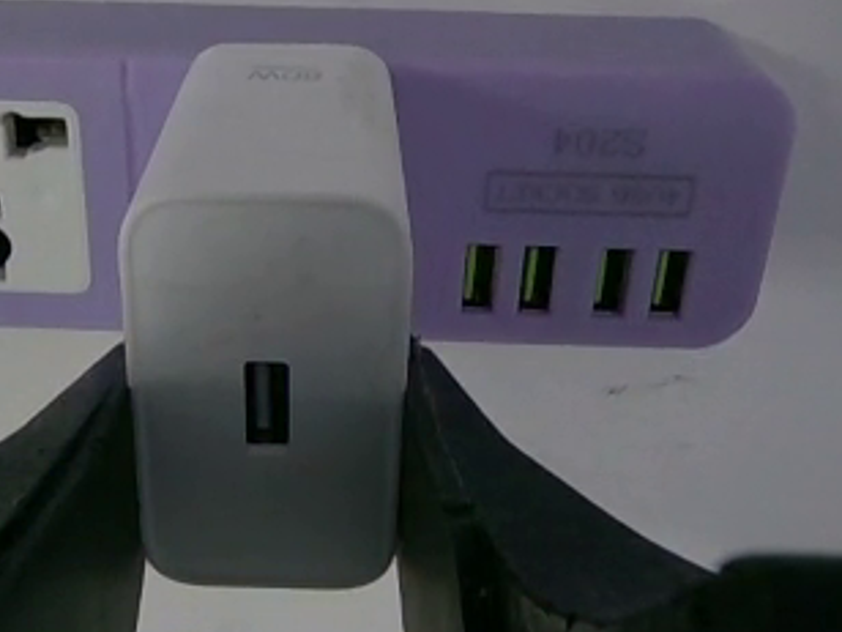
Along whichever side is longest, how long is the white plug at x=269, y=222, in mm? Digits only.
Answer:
74
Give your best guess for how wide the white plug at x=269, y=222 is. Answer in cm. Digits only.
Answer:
3.1
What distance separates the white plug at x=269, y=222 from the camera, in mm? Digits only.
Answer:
111
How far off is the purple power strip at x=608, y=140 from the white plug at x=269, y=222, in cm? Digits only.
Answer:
7.5
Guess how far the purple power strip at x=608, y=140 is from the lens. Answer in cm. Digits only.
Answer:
16.6
